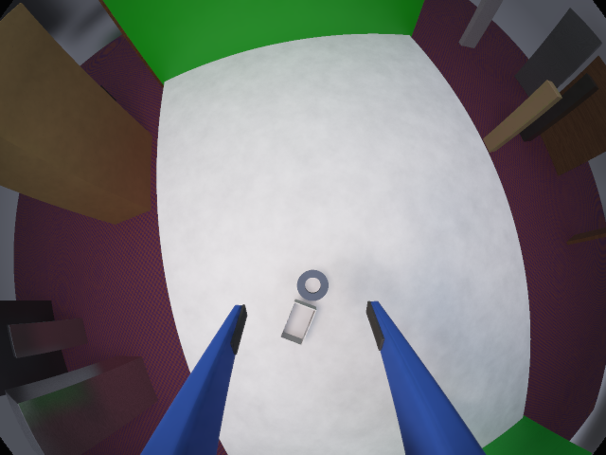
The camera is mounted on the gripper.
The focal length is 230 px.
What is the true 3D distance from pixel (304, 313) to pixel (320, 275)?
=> 88 millimeters.
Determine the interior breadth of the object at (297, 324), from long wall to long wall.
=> 42 millimeters.
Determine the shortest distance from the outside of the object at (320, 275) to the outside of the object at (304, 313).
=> 9 millimeters.
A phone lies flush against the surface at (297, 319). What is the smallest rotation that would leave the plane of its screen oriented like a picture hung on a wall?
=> 90°.
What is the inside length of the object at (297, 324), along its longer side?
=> 74 millimeters.
